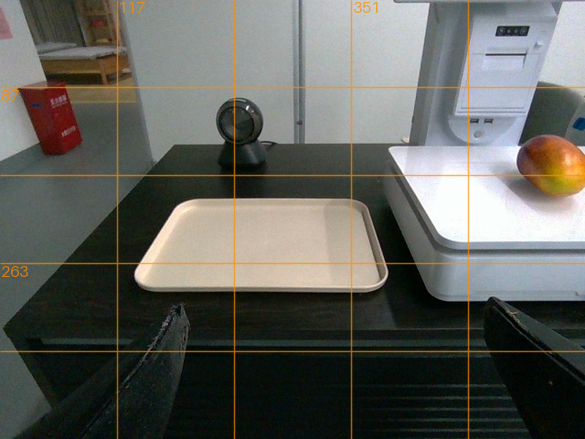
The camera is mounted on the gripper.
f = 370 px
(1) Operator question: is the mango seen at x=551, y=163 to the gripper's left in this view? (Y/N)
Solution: N
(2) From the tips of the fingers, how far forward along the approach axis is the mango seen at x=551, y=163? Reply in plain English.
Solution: Approximately 0.313 m.
